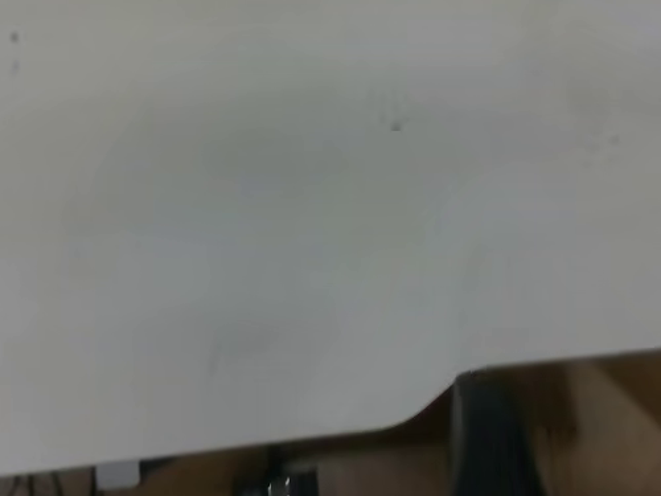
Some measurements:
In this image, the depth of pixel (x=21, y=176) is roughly 42.1 centimetres.
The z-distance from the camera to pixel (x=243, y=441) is 39.7 centimetres.
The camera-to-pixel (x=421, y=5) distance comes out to 46.3 centimetres.
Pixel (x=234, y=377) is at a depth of 40.4 centimetres.
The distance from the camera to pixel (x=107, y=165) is 42.6 centimetres.
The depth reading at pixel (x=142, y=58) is 44.2 centimetres.
